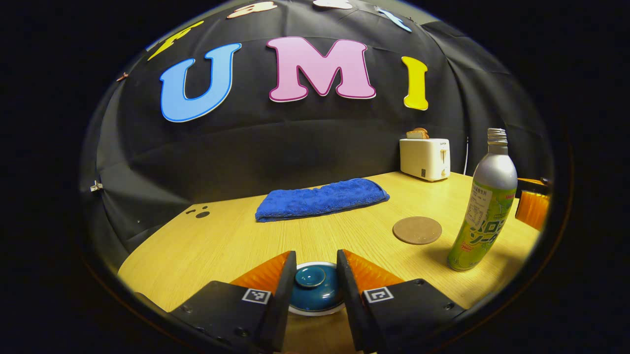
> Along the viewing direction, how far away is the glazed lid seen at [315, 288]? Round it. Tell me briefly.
About 0.10 m.
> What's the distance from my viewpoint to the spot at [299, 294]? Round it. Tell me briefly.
Roughly 0.09 m.
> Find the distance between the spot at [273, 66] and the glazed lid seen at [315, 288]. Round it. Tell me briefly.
My estimate is 0.61 m.
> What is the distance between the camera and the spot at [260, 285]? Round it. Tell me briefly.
It's roughly 0.08 m from the lens.
